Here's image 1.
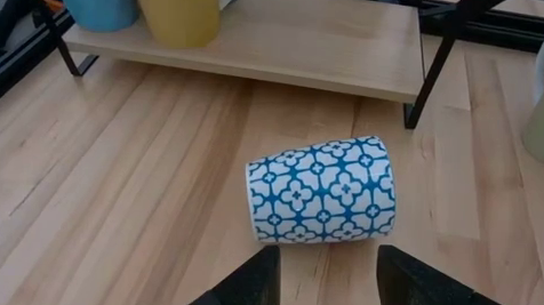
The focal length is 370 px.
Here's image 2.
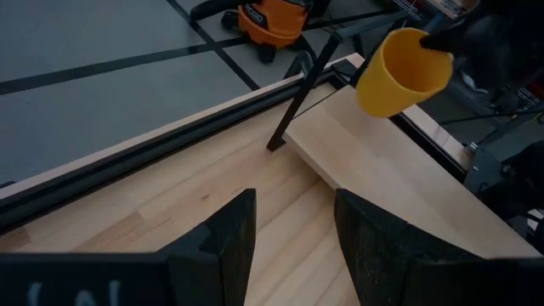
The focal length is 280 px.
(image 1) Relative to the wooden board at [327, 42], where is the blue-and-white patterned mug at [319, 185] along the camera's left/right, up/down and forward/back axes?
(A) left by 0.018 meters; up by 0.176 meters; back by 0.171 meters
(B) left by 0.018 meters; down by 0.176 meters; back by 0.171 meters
B
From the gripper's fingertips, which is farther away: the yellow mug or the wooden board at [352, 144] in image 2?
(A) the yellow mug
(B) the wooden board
A
